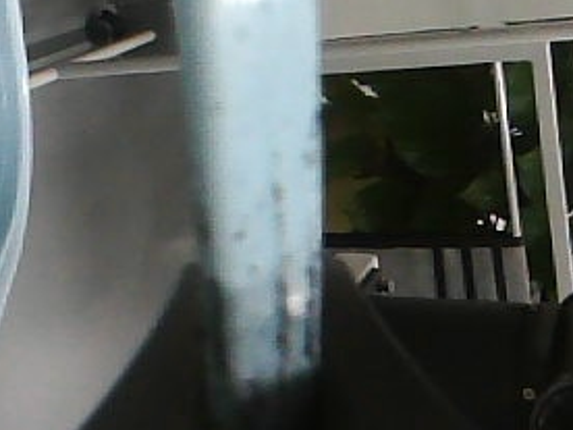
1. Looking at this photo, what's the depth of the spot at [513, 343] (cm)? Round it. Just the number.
48
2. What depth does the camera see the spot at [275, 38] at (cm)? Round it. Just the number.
8
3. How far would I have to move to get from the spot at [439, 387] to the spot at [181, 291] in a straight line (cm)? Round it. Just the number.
39
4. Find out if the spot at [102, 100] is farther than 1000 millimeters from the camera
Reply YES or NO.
YES
